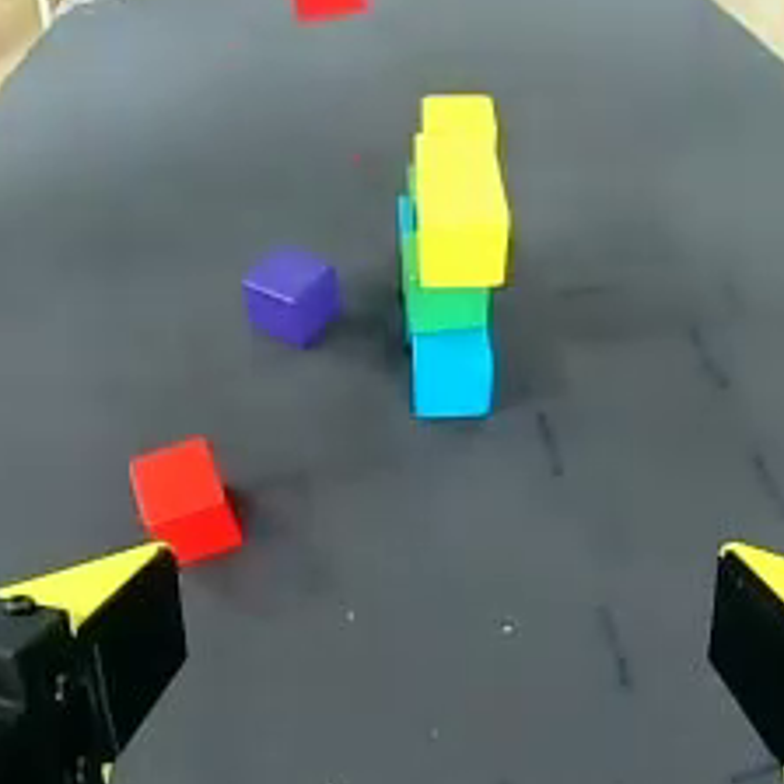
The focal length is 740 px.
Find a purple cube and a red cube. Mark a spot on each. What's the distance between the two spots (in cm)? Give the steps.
Purple cube: pixel (292, 288), depth ≈ 31.0 cm
Red cube: pixel (176, 481), depth ≈ 23.5 cm
Offset in the image plane ≈ 7.1 cm
Depth offset = 31.0 − 23.5 = 7.5 cm
Straight-line distance = √(offset in the image plane² + depth offset²) = √(7.1² + 7.5²) = 10.3 cm
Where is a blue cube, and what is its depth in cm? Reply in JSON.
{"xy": [456, 372], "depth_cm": 28.7}
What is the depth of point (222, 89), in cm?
51.6
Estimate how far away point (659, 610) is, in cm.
23.5
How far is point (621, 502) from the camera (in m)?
0.269
